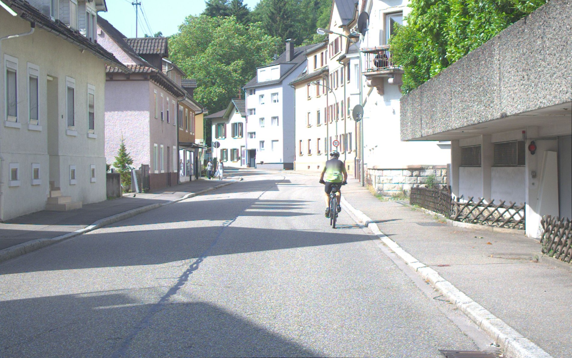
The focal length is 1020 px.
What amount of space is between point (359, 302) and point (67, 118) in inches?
853

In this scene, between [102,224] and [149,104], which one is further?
[149,104]

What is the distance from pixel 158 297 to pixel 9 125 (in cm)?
1513

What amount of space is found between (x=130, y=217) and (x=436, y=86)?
32.1 ft

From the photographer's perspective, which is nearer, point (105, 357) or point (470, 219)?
point (105, 357)

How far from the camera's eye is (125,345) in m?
8.42

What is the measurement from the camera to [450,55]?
23.6 meters

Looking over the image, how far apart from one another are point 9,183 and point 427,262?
1334 cm

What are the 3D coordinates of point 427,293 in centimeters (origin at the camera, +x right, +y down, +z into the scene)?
(168, 137, 1197)

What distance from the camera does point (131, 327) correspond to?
9.20m

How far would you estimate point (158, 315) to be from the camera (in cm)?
982

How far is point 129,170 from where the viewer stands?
46.7m

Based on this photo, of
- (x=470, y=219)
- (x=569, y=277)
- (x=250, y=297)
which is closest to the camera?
(x=250, y=297)

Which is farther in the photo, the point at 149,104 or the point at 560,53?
the point at 149,104

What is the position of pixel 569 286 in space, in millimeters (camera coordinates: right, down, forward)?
(3196, 1240, 11447)

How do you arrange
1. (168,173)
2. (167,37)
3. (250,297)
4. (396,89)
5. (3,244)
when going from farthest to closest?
(167,37) → (168,173) → (396,89) → (3,244) → (250,297)

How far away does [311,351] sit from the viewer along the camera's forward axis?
8.15 meters

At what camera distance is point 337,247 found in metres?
18.1

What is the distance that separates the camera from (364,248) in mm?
18091

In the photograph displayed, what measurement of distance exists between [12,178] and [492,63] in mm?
12983

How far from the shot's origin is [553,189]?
20.7 meters

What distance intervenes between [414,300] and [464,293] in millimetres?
585

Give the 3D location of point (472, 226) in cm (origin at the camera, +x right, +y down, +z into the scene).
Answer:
(408, 110, 2207)
